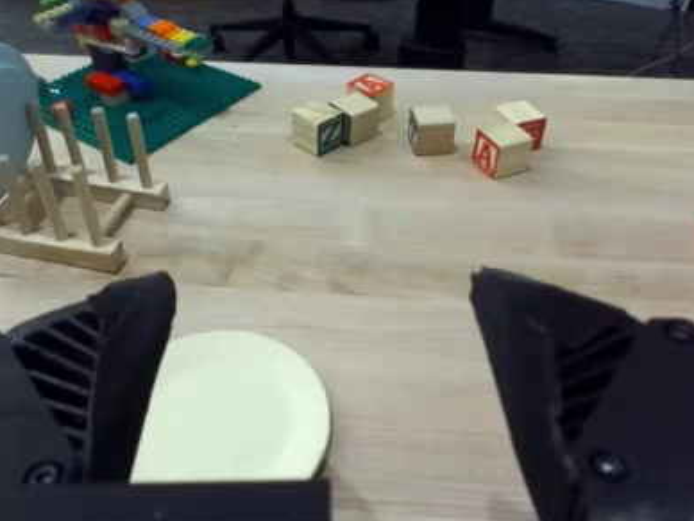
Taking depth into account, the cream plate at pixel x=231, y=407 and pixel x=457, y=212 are 221 mm apart.
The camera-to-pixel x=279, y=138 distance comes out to 534 mm.
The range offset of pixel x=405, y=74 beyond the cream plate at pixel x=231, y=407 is 295 mm.
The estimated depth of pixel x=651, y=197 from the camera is 488 mm.
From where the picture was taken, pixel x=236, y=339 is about 363 mm away.
